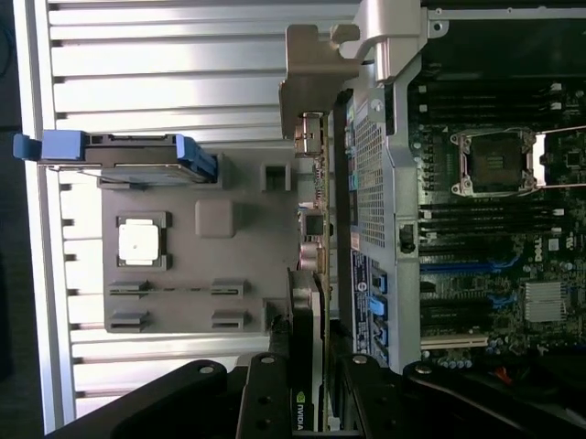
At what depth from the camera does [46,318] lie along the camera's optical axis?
0.407 metres

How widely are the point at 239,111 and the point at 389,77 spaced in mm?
205

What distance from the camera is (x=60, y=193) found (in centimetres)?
40.6

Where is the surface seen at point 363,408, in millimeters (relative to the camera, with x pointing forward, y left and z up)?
(80, -16, -41)

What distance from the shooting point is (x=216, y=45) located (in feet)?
1.326

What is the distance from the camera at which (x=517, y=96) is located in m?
0.397

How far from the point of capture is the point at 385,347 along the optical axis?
28.0 cm

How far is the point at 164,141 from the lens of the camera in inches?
9.99

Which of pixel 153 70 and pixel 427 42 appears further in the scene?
pixel 153 70

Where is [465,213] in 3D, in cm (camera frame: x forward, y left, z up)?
(40.0, -19.3, 1.1)

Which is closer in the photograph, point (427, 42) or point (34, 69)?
point (427, 42)

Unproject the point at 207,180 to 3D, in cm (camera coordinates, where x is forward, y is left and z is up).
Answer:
(36.0, 8.5, 4.3)

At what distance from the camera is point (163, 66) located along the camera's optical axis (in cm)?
40.4

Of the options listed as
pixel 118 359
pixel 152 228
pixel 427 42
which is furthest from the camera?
pixel 118 359

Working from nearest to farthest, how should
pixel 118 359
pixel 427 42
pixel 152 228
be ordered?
1. pixel 427 42
2. pixel 152 228
3. pixel 118 359

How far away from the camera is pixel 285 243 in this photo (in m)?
0.411

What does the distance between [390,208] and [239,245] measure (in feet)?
0.667

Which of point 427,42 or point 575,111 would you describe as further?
point 575,111

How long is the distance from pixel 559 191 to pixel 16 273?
1.801 m

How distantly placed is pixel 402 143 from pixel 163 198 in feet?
0.872

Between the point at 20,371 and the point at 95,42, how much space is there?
5.330 feet

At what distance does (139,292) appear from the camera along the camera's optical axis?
0.375 metres

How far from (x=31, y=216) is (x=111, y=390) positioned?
0.220m
